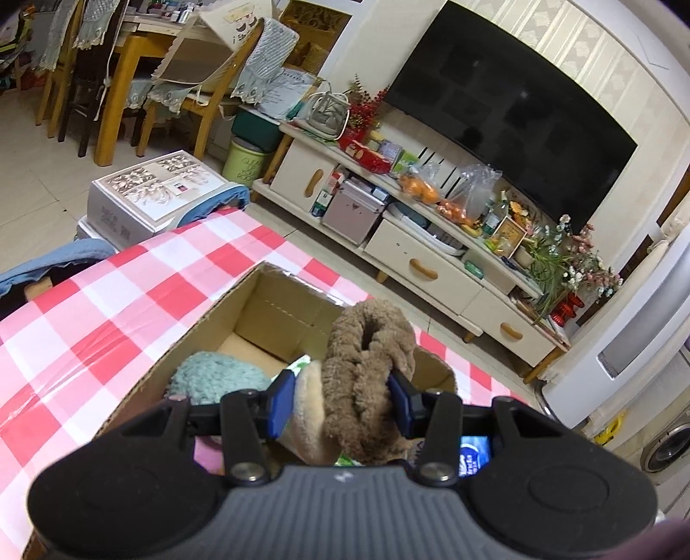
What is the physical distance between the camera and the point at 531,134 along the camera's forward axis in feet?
3.629

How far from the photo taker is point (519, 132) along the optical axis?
112.3cm

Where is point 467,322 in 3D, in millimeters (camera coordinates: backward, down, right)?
(-1340, 90, 543)

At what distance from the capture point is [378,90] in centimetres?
126.5

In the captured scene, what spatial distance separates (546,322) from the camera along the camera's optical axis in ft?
4.263

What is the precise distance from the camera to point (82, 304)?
23.3cm

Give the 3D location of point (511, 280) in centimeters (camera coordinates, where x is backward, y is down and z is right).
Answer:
(-123.5, -9.0, 71.2)

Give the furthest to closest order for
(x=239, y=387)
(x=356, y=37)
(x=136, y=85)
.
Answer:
(x=356, y=37) > (x=136, y=85) > (x=239, y=387)

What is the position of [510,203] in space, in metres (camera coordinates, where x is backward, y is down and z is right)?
(-1.298, -0.455, 0.770)

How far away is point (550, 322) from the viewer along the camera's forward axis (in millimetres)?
1311

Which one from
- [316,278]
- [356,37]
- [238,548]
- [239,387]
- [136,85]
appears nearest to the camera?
[238,548]

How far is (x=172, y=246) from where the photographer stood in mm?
356

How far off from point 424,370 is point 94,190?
0.512 meters

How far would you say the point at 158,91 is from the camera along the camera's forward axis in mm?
1039

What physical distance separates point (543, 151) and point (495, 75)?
403mm

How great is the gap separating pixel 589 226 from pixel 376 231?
107.0 cm

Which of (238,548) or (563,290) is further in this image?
(563,290)

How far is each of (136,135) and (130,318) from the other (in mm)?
1603

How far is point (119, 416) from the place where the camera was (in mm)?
119

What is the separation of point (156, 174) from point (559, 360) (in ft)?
5.496

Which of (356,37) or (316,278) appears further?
(356,37)

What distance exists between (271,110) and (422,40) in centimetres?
79.1

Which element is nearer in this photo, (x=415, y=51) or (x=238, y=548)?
(x=238, y=548)
